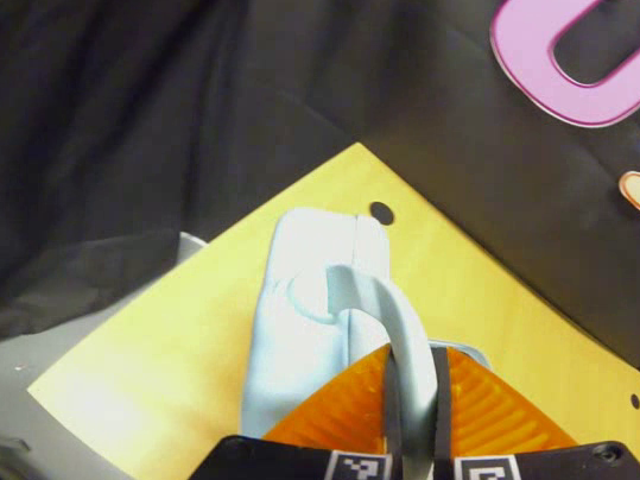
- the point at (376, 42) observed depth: 61.1 cm
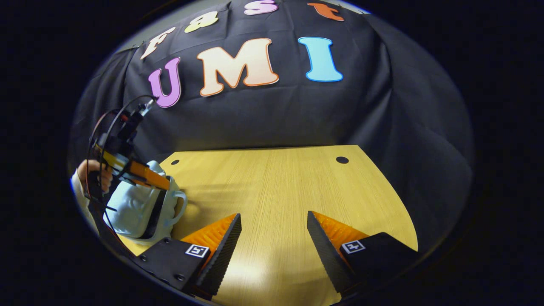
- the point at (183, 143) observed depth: 67.7 cm
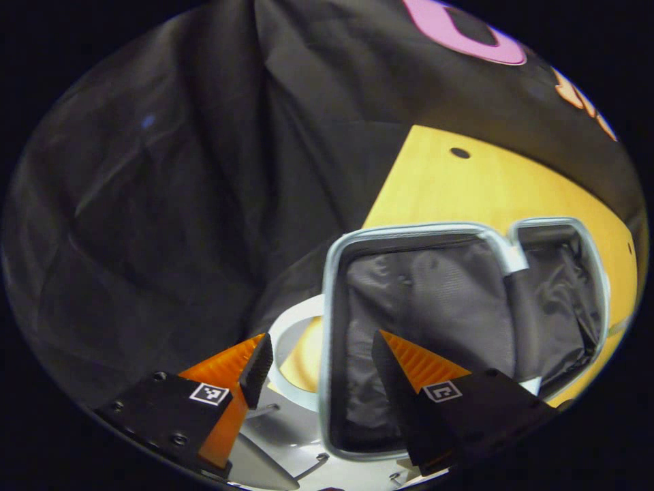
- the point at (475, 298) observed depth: 20.0 cm
